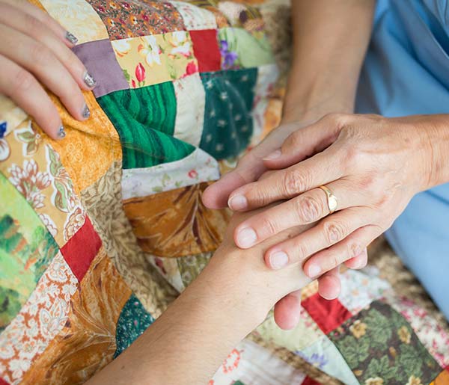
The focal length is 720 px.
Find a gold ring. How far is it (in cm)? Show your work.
Location: (330, 199)
Opposite edges: (324, 186), (334, 211)
Size in pixels = √((334 − 324)² + (211 − 186)²) = 27 px
Real size ≈ 1.9 cm
Distance = focal length × real size ÷ size in pixels = 720 × 1.9 ÷ 27 = 50.7 cm
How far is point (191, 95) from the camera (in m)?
0.575
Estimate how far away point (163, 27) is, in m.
0.563
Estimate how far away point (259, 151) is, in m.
0.565
